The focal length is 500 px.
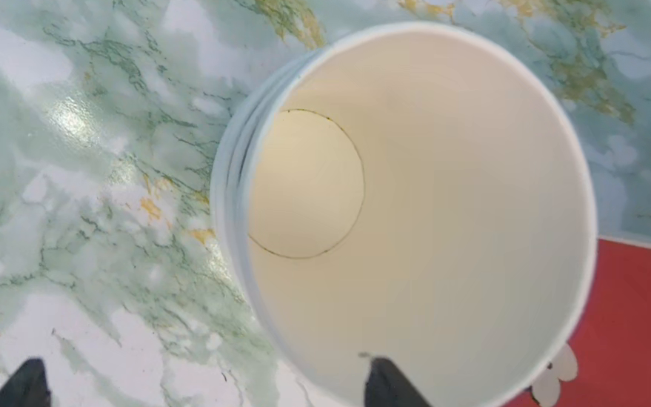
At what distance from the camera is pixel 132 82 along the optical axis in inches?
9.76

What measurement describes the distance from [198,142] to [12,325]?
0.13 m

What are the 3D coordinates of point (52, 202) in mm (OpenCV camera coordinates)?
(-142, 1, 241)

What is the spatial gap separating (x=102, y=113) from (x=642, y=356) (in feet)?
0.80

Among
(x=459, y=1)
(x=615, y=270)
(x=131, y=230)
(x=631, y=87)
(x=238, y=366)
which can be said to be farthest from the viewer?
(x=631, y=87)

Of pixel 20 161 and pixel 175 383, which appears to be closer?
pixel 20 161

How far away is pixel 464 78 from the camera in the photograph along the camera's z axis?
0.459 feet

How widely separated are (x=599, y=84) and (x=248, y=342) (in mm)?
253

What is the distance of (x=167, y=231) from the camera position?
0.864ft

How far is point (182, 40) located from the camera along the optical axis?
0.26 meters

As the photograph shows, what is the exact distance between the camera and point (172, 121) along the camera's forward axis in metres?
0.26

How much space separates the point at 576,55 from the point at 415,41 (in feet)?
0.82

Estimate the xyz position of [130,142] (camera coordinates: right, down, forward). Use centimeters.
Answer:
(-10.3, -2.9, 25.1)

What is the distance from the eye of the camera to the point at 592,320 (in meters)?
0.24

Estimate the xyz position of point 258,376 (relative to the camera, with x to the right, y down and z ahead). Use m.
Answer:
(-0.039, 0.084, 0.288)

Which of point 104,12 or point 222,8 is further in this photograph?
point 222,8

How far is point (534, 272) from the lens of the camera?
0.15 m

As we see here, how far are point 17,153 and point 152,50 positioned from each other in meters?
0.09

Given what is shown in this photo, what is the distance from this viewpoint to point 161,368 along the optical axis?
0.27 meters

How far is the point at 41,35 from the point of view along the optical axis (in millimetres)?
228

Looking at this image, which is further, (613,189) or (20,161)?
(613,189)

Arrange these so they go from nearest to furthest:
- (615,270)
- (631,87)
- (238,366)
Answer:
(615,270) < (238,366) < (631,87)

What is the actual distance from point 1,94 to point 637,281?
0.29 meters
